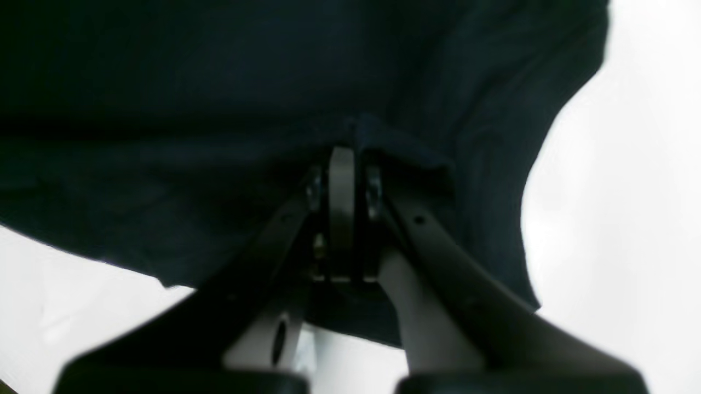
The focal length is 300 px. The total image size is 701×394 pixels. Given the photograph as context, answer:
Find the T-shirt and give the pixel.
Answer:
[220,99]

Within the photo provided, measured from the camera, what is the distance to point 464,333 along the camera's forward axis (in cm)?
5.2

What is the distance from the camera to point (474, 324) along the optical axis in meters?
0.053

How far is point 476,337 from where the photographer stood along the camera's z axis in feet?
0.166
